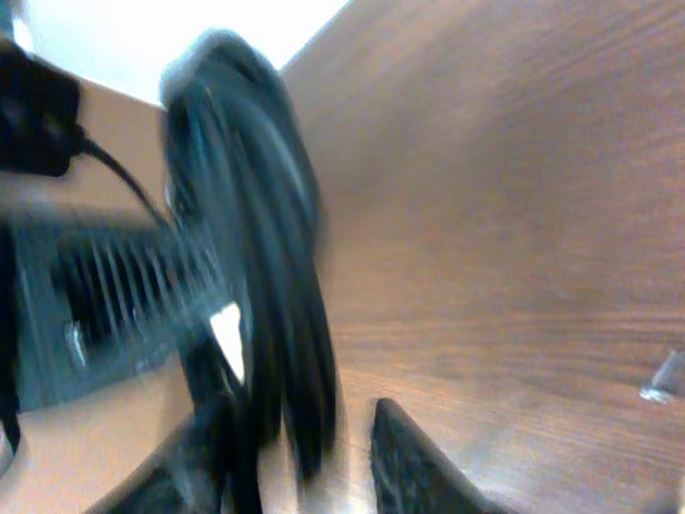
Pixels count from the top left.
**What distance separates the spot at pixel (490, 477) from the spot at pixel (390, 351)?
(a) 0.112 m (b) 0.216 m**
(a) 0.112 m

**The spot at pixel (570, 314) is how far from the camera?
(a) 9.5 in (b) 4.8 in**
(a) 9.5 in

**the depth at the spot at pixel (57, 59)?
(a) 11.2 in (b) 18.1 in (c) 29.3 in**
(c) 29.3 in

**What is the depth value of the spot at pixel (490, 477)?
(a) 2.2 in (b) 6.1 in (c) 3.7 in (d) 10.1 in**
(d) 10.1 in

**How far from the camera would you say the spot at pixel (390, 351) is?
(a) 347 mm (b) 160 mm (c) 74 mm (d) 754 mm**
(a) 347 mm

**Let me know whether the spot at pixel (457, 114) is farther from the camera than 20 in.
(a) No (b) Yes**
(a) No

